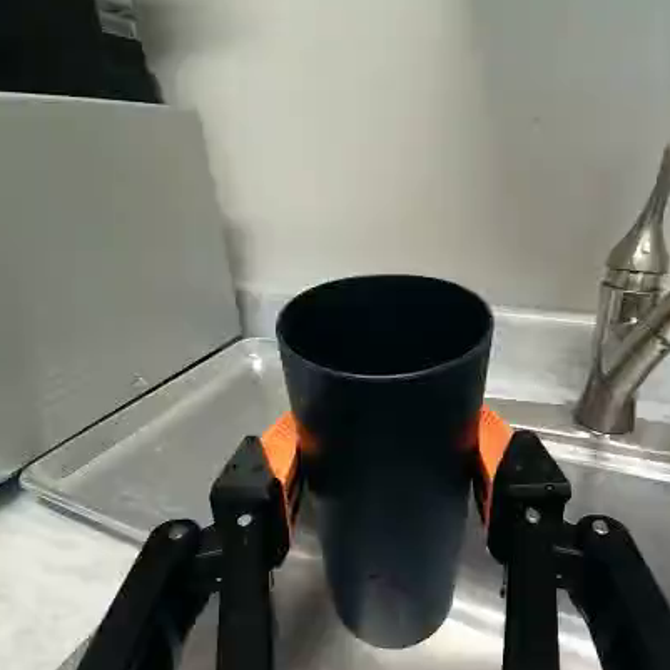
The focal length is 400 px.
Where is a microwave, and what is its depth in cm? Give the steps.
Location: (35, 249)
Endpoints: (38, 96), (38, 455)
Apparent span = 455 - 96 = 359 px
True span ≈ 30.5 cm
Distance from the camera = focal length · true span / apparent span = 400 · 30.5 / 359 = 34.0 cm
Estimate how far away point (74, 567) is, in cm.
29.0
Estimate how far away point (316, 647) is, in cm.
40.2
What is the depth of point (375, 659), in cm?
41.2
